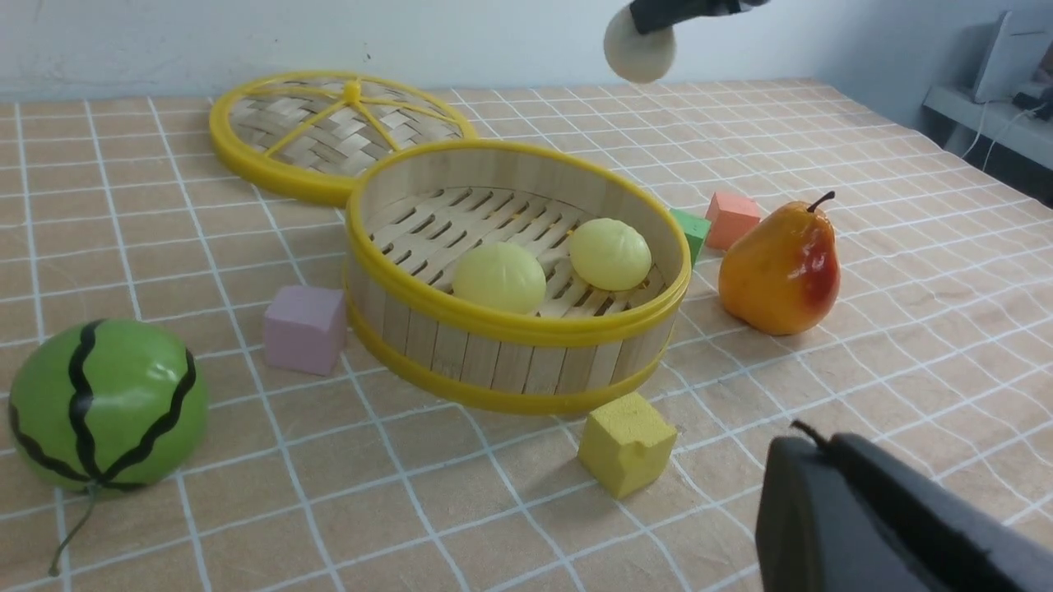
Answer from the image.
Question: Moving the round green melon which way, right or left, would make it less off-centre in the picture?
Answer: right

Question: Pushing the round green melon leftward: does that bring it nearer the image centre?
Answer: no

